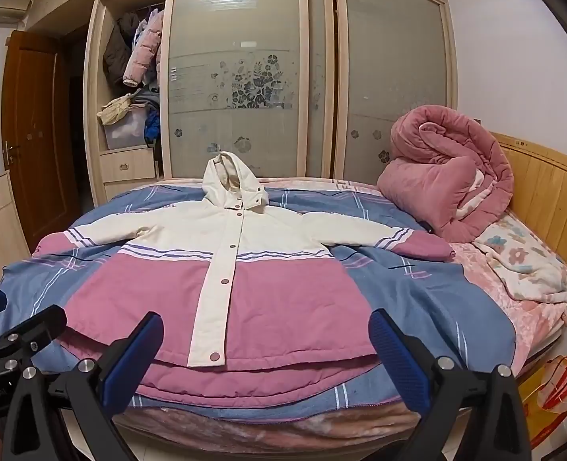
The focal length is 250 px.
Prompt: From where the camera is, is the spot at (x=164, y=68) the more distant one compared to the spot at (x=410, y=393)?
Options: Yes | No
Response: Yes

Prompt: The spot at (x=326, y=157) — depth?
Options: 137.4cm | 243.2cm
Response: 137.4cm

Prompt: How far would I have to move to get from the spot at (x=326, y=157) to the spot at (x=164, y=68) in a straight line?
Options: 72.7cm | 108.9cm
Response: 108.9cm

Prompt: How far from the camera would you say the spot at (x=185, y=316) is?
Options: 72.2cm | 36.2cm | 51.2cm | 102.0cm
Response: 36.2cm

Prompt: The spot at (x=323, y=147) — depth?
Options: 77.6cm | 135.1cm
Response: 135.1cm

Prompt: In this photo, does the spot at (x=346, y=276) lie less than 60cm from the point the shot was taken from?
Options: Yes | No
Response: Yes

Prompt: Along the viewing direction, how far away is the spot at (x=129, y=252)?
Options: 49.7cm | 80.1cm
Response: 49.7cm

